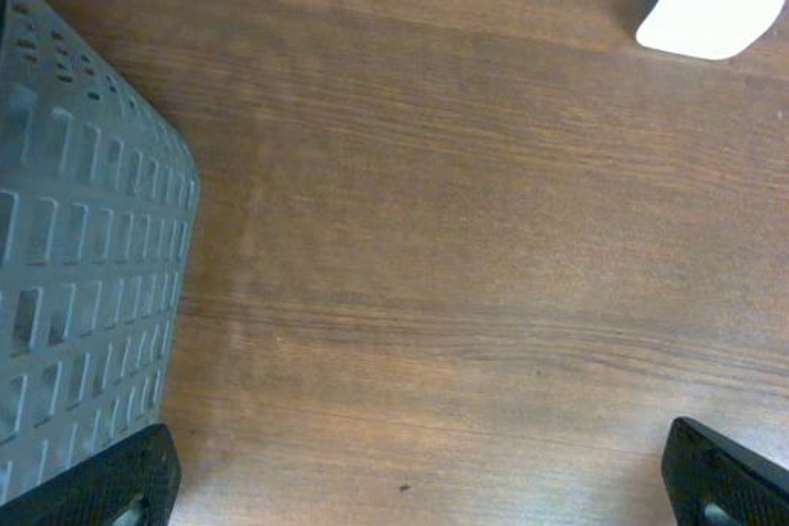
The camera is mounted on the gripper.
[request] Before grasping the grey perforated basket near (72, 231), does the gripper need to go left?
[reply] Yes.
[request] From the fingertips, how far forward (along the gripper axis) is the grey perforated basket?
[reply] 5.4 inches.
